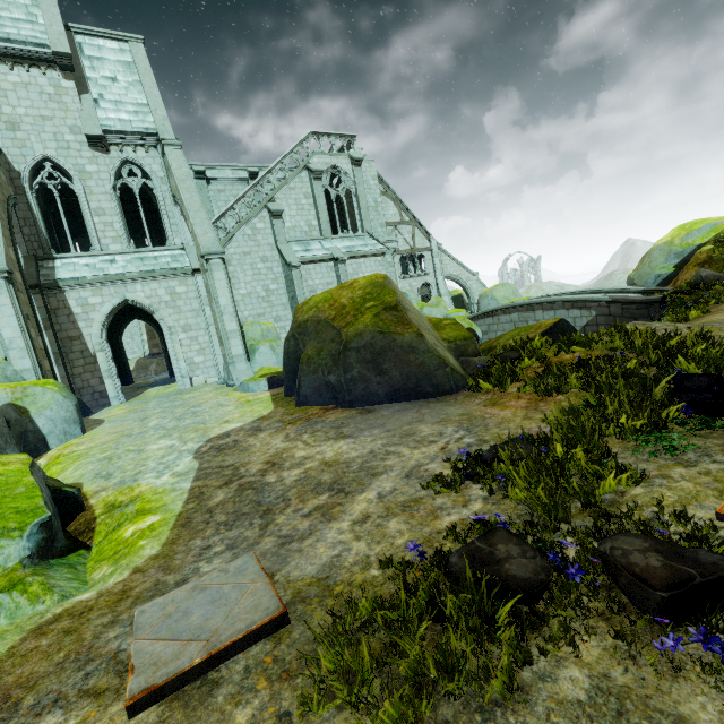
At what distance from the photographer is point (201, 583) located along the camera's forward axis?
3168 millimetres

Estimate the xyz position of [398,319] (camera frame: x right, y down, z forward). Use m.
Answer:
(0.98, -1.13, 9.64)

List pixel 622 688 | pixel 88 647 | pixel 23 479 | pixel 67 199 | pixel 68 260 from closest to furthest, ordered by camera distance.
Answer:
pixel 622 688, pixel 88 647, pixel 23 479, pixel 68 260, pixel 67 199

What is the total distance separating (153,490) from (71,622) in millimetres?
3136

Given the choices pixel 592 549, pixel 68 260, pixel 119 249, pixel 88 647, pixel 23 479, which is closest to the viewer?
pixel 592 549

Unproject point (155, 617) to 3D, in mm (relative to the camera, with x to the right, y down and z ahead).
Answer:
(-1627, 2011, 2854)

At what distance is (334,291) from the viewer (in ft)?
38.4

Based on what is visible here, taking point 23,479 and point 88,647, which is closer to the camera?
point 88,647

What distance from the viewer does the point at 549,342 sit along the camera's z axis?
9.09 metres

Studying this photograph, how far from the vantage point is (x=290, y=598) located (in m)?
2.93

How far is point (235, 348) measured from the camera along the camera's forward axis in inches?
621

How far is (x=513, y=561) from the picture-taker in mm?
2541

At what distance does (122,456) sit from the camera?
27.7 ft

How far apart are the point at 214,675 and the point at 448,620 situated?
5.12ft

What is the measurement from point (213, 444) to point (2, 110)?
61.8 ft

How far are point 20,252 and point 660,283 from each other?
32.6 meters

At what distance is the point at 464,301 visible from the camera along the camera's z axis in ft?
124

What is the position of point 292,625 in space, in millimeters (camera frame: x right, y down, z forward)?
(-506, 1914, 2635)

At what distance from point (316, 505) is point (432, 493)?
4.86ft

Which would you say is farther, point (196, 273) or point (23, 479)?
point (196, 273)

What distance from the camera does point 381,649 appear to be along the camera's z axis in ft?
7.53

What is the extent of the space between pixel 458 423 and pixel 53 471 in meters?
9.44

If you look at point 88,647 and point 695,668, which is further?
point 88,647
